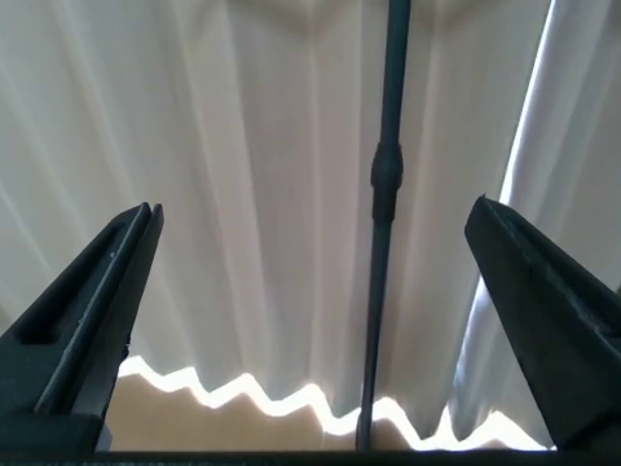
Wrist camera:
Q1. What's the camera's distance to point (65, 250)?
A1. 95.9 centimetres

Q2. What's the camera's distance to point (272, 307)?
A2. 87.8 centimetres

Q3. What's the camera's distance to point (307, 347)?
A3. 101.0 centimetres

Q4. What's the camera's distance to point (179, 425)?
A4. 108.5 centimetres

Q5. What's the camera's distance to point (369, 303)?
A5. 59.0 centimetres

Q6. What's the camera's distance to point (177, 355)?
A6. 111.1 centimetres

